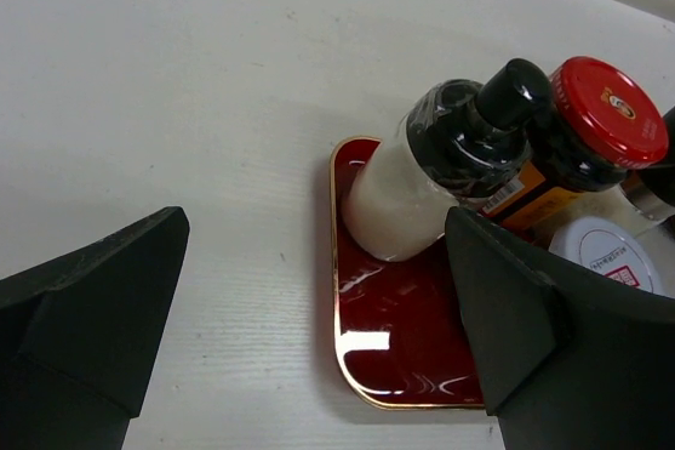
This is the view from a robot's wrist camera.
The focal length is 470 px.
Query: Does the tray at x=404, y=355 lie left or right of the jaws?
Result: I'd say right.
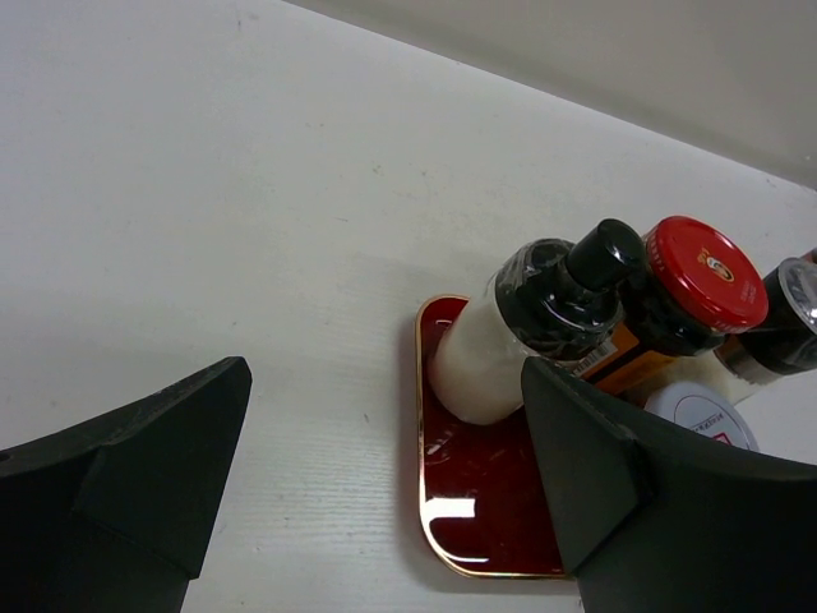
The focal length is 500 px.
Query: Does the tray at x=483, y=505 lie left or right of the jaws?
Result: I'd say right.
